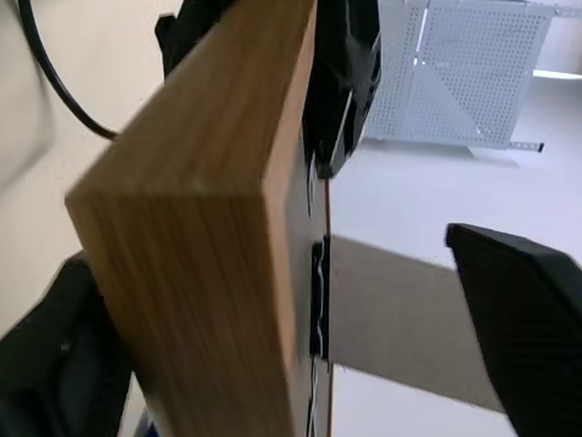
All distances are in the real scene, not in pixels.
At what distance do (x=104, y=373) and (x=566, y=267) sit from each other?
71 millimetres

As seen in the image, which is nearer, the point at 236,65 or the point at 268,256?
the point at 268,256

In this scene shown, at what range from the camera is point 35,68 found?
250 mm

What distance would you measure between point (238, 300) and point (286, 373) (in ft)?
0.048

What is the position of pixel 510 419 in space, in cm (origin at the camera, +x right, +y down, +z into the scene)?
(3.7, 3.4, 8.4)

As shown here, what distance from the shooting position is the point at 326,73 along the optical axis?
119mm

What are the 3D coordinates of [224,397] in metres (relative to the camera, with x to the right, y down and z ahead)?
(-0.010, 0.026, 0.071)

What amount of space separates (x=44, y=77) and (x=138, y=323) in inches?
9.58

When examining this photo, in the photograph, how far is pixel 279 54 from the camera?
0.286 ft

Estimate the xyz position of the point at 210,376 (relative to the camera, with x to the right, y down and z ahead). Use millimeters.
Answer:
(-12, 23, 70)

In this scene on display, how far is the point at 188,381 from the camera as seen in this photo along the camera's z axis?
7.1 centimetres

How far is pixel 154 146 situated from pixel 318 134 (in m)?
0.067

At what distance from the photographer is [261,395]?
0.070 metres

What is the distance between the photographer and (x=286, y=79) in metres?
0.077

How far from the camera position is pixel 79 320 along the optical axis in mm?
65

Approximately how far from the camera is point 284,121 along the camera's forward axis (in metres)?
0.069

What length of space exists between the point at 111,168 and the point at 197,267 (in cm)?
1.7

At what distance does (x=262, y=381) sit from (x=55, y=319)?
0.099ft

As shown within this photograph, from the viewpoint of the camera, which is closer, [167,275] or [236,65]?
[167,275]

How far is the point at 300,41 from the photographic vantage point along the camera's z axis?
0.093 meters
